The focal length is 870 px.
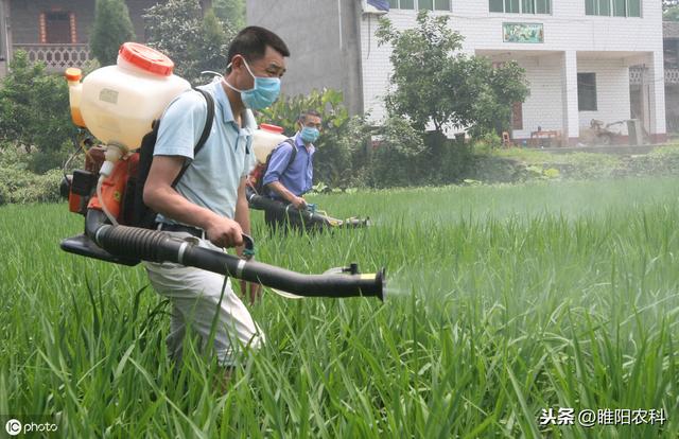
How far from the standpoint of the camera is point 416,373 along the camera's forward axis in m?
2.06

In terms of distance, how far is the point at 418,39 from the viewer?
17828 mm

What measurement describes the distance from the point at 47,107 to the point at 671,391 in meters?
16.6

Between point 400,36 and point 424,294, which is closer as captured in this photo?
point 424,294

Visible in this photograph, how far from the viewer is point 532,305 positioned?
2.78 metres

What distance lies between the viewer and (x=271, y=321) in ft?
9.05

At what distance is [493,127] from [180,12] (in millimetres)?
9033

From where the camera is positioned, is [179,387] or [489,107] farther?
[489,107]

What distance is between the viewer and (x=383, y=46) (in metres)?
19.1

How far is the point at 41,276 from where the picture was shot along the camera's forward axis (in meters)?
3.67

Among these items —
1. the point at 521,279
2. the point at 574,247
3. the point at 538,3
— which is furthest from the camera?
the point at 538,3

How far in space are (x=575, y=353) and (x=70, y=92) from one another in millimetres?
1672

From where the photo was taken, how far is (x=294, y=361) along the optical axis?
8.11 ft

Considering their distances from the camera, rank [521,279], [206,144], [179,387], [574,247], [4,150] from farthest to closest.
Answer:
[4,150], [574,247], [521,279], [206,144], [179,387]

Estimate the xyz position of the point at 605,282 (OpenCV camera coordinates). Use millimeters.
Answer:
(938, 223, 3084)

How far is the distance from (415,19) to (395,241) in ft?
51.0

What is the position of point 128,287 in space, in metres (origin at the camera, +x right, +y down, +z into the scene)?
(-0.81, 0.26, 3.35)

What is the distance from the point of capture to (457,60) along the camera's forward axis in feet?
58.3

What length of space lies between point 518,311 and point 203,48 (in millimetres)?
20175

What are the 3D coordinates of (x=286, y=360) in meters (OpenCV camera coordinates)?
(-0.15, 0.40, 2.46)

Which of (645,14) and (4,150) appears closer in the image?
(4,150)

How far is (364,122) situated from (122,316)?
50.9ft

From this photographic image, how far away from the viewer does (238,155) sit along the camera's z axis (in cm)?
272
